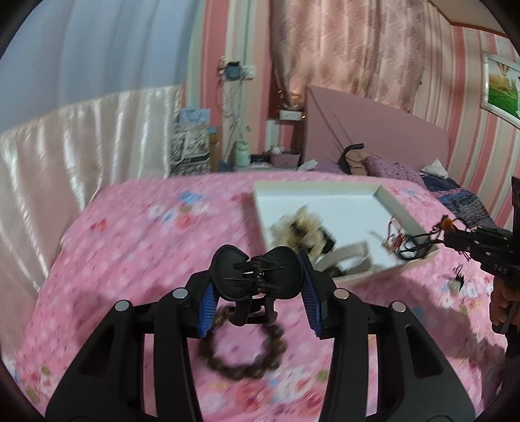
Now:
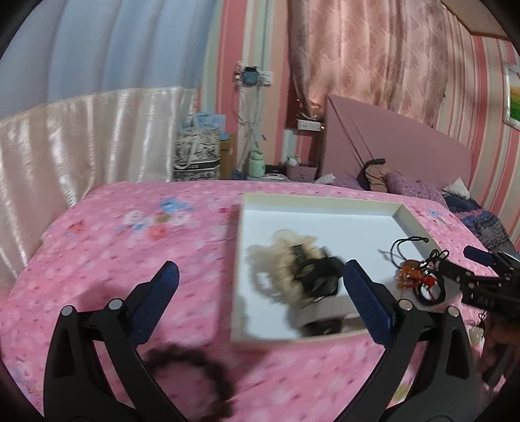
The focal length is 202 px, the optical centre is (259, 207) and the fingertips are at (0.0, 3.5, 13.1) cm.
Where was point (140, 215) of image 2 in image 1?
[163, 208]
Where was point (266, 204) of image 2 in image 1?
[271, 190]
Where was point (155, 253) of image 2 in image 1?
[189, 238]
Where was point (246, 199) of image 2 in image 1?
[255, 187]
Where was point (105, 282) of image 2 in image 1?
[149, 270]
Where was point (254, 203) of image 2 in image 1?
[262, 190]
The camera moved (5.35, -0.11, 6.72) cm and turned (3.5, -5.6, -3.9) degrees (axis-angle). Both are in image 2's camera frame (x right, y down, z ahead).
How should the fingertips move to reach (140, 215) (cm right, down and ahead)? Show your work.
Same point in image 1: (163, 208)
Lens distortion: too large to triangulate
Depth by eye ≈ 29.1 cm
Right of the camera ≈ -19.8 cm
Down from the camera ≈ 1.4 cm
From the fingertips = (right, down, depth) − fingertips = (-19.8, 1.4, 29.1) − (0.0, 3.5, 13.1) = (-19.8, -2.1, 16.0) cm
Between the fingers? no
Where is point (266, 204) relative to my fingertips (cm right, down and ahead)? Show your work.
Same point in image 1: (271, 190)
Lens distortion: small
Corrected for the turn = (271, 190) rotated by (-3.5, 5.6, 3.9) degrees = (292, 204)
Parallax in x = 292 − 266 = 26 px
Pixels from centre = 292 − 259 = 33 px
Depth = (focal length × move right − pixels from centre × move ahead) ÷ parallax = (202 × 5.35 − 33 × 6.72) ÷ 26 = (1080.7 − 221.76) ÷ 26 = 858.94 ÷ 26 = 33.0 cm
Right of the camera ≈ 1.0 cm
Down from the camera ≈ -0.4 cm
From the fingertips = (right, down, depth) − fingertips = (1.0, -0.4, 33.0) − (0.0, 3.5, 13.1) = (1.0, -3.9, 19.9) cm
Between the fingers? no
